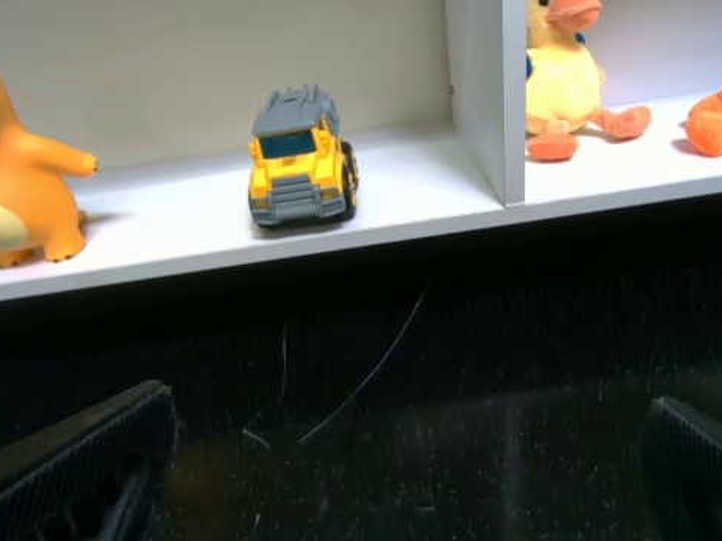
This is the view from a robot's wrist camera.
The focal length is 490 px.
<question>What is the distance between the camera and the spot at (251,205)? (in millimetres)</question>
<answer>288 mm</answer>
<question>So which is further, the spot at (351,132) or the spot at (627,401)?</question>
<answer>the spot at (351,132)</answer>
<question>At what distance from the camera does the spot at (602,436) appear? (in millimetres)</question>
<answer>255 mm</answer>
